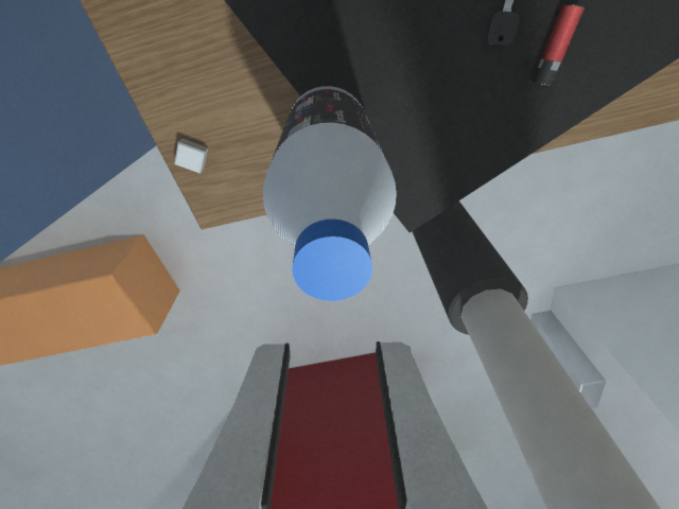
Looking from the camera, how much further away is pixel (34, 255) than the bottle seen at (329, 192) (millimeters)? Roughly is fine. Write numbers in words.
One thousand sixty-two millimetres.
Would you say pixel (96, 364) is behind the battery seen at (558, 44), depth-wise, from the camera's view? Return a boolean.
True
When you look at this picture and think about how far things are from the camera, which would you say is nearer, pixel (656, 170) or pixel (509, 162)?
Pixel (509, 162).
